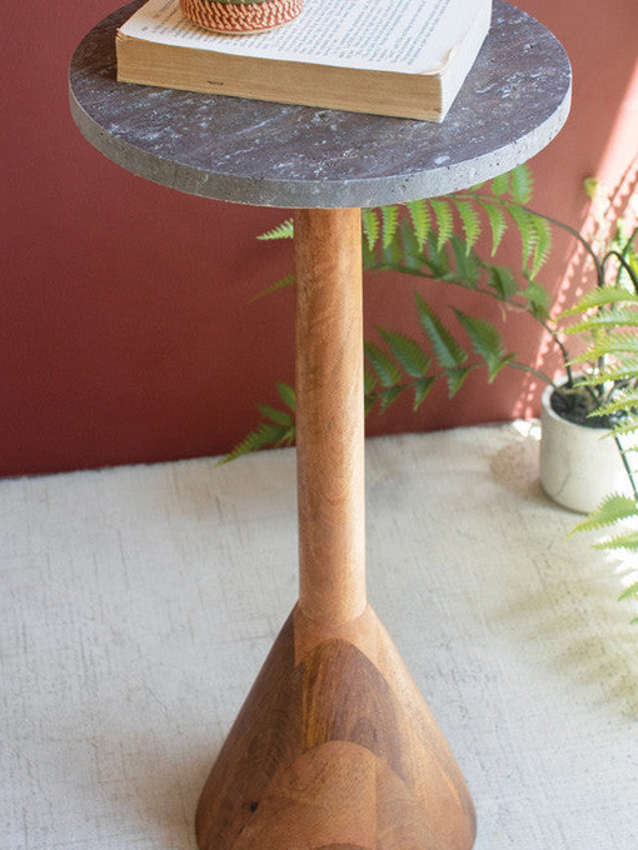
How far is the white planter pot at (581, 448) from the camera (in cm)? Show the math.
Endpoints: (548, 387), (595, 509)
Actual size ≈ 18.7 cm
Size in pixels = √((595 − 548)² + (509 − 387)²) = 131 px
Focal length ≈ 1420 px
Depth = focal length × actual size / size in pixels = 1420 × 18.7 / 131 = 202.7 cm
